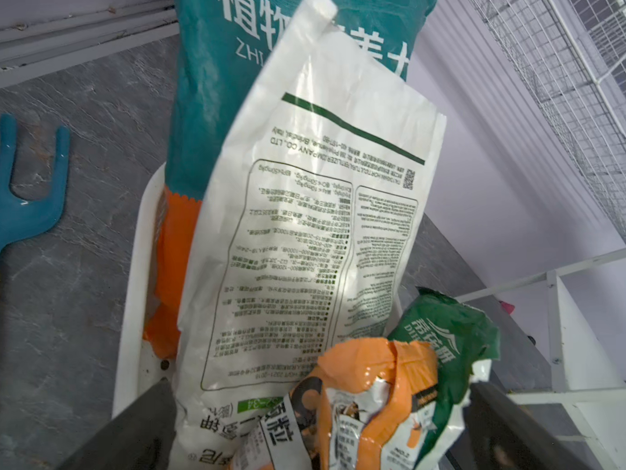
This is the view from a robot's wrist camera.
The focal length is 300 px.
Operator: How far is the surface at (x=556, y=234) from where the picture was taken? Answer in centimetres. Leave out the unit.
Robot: 57.6
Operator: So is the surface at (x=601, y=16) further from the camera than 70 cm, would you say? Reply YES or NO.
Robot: NO
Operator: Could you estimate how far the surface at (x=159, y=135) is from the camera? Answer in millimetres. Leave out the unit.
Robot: 314
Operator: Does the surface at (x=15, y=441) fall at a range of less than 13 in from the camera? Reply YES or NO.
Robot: YES
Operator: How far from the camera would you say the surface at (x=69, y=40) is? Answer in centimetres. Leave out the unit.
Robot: 32.1
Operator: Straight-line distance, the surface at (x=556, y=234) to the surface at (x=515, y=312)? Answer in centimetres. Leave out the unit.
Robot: 22.3
